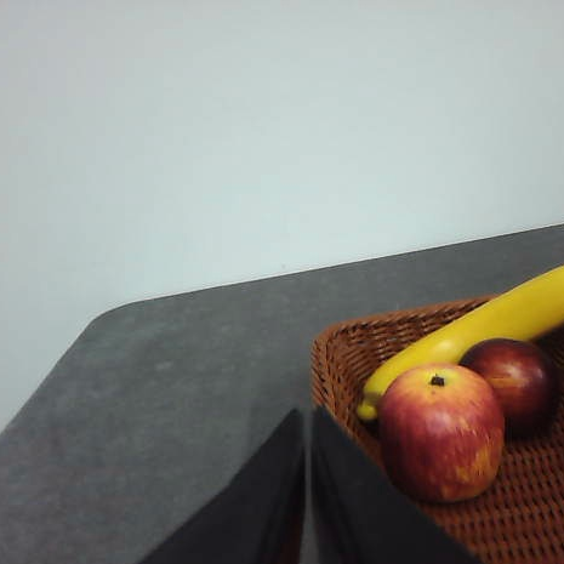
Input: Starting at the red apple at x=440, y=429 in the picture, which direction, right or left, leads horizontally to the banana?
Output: Right.
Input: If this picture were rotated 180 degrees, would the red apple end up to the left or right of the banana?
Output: Right.
